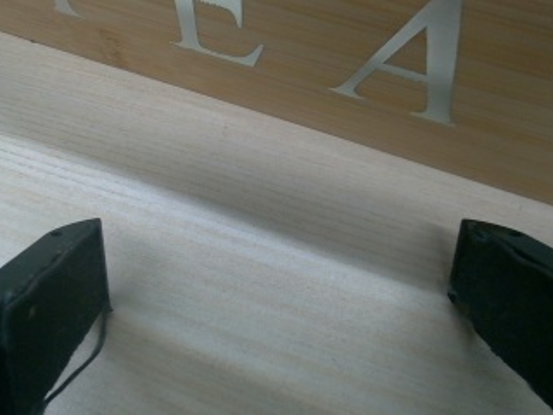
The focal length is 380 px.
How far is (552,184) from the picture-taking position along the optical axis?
0.11 meters

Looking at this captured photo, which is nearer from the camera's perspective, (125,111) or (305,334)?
(305,334)

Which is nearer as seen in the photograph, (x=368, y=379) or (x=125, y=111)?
(x=368, y=379)

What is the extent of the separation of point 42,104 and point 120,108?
2.7cm

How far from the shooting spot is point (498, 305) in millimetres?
76

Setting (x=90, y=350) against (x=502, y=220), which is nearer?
(x=90, y=350)

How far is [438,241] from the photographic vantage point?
109 mm

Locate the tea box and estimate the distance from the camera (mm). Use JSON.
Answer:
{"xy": [432, 95], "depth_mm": 96}

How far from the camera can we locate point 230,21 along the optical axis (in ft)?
0.31

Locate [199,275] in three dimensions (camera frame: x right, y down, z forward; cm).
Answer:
(-2.1, 1.9, 10.1)

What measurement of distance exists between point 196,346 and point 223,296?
0.01 m

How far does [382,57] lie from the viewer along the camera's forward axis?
0.09 m

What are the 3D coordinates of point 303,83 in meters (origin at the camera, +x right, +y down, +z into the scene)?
(0.007, -0.035, 0.106)

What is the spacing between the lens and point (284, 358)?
9.4cm

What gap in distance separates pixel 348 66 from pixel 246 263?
2.27 inches

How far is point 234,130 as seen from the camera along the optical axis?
121 millimetres

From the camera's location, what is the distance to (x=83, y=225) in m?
0.07

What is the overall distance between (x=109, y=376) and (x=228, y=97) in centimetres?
8.8
